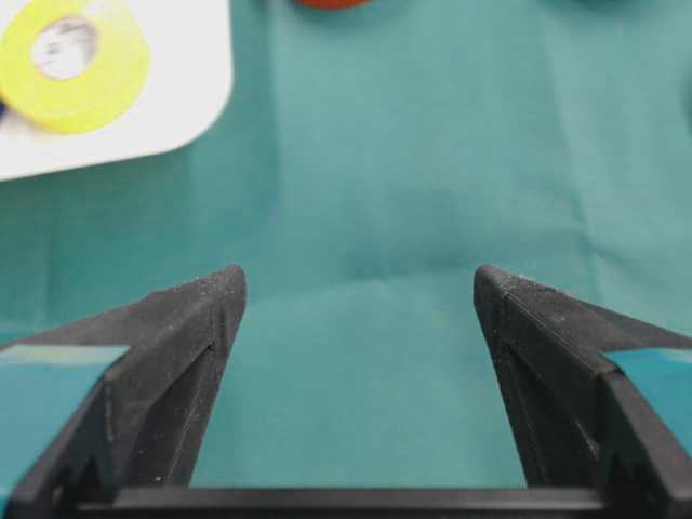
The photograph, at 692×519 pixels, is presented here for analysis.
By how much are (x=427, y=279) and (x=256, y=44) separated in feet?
0.484

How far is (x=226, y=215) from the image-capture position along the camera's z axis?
321 mm

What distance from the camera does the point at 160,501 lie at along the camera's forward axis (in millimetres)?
72

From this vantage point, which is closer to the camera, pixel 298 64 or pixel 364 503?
pixel 364 503

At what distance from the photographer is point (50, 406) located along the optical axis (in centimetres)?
7.6

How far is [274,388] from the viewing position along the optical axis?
11.58 inches

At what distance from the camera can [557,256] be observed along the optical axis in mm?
299

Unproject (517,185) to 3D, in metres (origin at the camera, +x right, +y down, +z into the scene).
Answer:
(0.078, -0.027, 0.311)

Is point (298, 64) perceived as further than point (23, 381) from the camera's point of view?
Yes

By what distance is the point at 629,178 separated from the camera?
30.6 centimetres

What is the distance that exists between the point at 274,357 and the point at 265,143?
4.02 inches

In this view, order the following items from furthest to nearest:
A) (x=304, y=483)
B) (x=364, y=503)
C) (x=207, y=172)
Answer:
(x=207, y=172) → (x=304, y=483) → (x=364, y=503)

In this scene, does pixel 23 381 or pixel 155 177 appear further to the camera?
pixel 155 177

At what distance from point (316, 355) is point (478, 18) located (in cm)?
18.0

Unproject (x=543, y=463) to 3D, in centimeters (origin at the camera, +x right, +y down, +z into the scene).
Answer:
(3.6, 3.9, 12.4)

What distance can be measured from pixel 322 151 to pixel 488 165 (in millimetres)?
76

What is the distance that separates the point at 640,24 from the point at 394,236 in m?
0.154

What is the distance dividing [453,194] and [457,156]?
0.019m

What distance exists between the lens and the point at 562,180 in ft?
1.014

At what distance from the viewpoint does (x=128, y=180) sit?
1.094ft

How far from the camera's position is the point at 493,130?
0.321 m

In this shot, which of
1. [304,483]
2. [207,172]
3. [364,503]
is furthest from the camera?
[207,172]

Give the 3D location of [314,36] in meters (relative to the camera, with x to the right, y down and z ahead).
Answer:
(-0.013, -0.104, 0.347)
